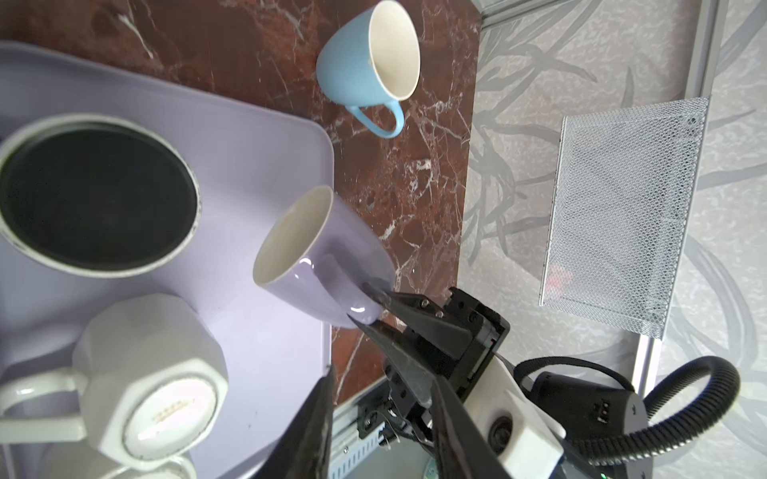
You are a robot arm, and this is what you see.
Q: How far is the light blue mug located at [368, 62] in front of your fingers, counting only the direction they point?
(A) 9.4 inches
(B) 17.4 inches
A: A
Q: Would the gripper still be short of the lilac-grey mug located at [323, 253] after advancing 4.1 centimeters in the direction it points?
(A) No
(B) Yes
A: B
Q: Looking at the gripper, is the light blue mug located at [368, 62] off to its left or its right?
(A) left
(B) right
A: A
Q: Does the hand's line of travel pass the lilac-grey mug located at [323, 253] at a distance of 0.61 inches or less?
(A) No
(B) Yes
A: A
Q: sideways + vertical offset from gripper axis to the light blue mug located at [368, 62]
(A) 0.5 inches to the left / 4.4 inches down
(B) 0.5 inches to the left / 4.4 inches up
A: B
